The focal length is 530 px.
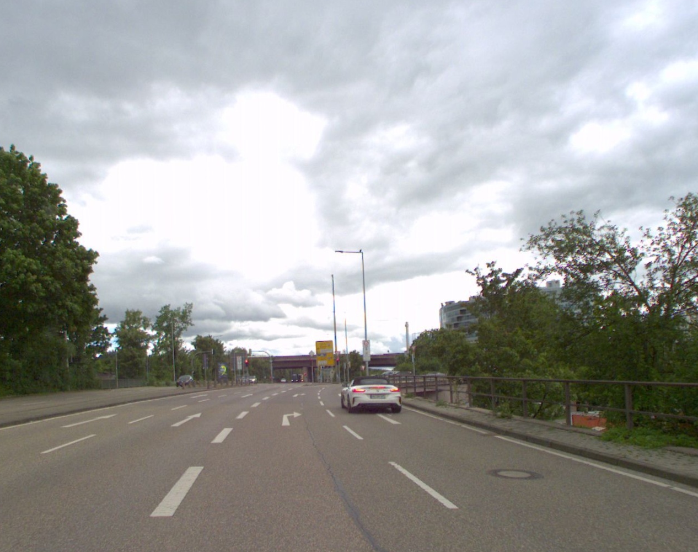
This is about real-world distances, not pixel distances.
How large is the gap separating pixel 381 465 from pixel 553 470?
2.50m

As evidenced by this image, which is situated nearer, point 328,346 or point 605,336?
point 605,336

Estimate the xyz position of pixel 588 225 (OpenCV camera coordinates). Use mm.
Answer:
(5029, -963, 12532)

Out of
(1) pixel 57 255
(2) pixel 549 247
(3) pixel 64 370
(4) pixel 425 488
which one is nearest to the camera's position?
(4) pixel 425 488

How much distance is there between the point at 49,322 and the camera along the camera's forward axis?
3800 centimetres

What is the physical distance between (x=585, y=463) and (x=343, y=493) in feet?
14.2

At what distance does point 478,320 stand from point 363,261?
23821mm

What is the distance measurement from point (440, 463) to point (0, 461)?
297 inches

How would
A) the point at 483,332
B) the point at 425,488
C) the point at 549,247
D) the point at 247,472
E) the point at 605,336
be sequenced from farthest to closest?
the point at 483,332 > the point at 605,336 > the point at 549,247 > the point at 247,472 > the point at 425,488

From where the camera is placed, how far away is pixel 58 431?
13.0 meters

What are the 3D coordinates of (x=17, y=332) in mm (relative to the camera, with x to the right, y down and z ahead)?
(-23963, 3823, 35828)

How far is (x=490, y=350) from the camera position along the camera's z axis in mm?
22108

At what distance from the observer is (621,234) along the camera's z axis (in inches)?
496

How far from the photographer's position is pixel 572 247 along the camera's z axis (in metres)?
12.3

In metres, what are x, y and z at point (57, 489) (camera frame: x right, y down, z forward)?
(-3.84, 2.73, 6.29)

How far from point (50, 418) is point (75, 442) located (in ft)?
24.8

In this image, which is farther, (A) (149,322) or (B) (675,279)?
(A) (149,322)

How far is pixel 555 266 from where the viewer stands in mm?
13365

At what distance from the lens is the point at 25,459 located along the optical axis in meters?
8.49

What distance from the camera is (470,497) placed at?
243 inches

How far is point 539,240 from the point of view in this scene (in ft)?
46.6

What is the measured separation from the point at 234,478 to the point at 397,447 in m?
3.95

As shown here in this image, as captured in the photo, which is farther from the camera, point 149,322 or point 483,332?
point 149,322
